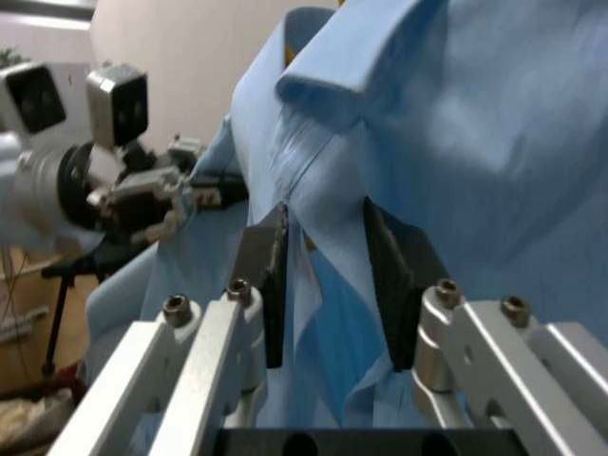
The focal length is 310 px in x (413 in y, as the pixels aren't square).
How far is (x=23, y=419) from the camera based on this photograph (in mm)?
1314

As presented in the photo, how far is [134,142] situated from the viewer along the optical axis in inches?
10.88

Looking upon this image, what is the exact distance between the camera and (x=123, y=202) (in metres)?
0.27
